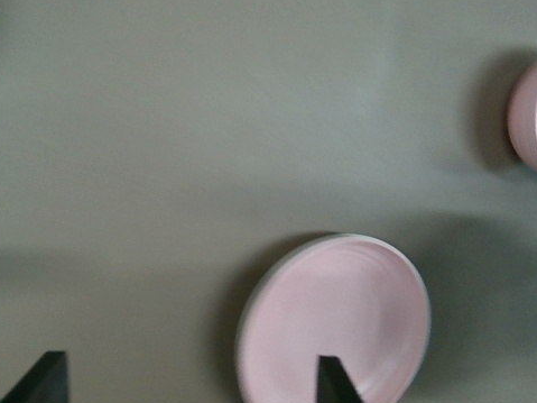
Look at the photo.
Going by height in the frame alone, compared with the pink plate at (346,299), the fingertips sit lower.
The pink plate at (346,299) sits 11 in from the gripper's fingertips.
